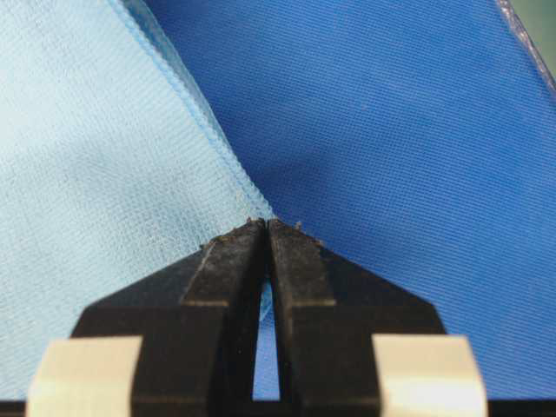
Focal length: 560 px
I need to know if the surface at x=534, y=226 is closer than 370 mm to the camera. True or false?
True.
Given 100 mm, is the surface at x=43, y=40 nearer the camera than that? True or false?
False.
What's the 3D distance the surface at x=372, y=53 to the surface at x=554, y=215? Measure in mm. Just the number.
94
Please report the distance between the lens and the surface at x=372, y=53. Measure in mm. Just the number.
223
